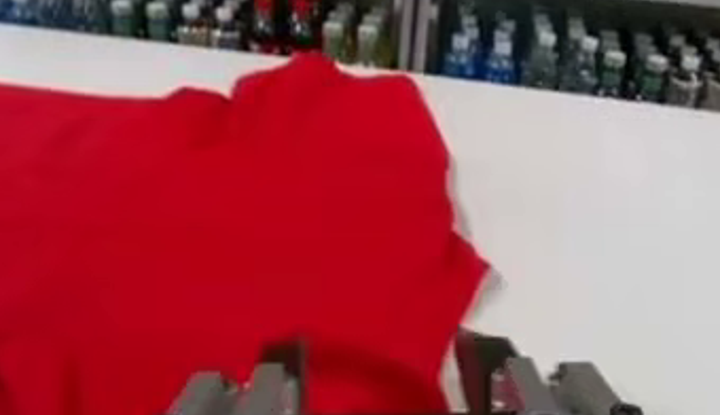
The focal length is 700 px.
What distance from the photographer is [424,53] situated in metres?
1.301

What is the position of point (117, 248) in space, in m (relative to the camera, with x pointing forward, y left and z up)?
(0.359, 0.121, -0.021)

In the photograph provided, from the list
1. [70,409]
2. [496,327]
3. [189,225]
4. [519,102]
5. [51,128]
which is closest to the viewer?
[70,409]

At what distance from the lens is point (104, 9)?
1.478 metres

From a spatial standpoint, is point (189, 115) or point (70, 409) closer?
point (70, 409)

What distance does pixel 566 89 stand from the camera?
1.395 meters

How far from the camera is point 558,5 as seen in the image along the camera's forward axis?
1.514 meters

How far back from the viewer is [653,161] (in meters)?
0.474

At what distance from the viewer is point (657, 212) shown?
420 mm

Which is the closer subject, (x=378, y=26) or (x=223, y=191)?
(x=223, y=191)

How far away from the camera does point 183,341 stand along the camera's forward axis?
0.987 feet

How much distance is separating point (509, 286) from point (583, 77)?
1.107 m

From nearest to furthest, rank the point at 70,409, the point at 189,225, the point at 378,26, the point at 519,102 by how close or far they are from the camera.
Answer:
the point at 70,409 < the point at 189,225 < the point at 519,102 < the point at 378,26

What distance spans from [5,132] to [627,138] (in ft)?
1.381

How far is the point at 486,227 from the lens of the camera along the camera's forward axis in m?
0.400

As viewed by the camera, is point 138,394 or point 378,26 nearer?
point 138,394

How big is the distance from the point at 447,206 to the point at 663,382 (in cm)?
15.2

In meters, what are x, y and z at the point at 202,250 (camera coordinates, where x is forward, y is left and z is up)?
(0.360, 0.079, -0.022)

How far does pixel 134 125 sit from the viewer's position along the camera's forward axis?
0.467 m

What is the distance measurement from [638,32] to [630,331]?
131.9 cm

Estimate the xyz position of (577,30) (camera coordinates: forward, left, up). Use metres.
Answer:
(1.400, -0.436, 0.352)

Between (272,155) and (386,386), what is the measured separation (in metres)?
0.206

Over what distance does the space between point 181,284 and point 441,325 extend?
0.124m
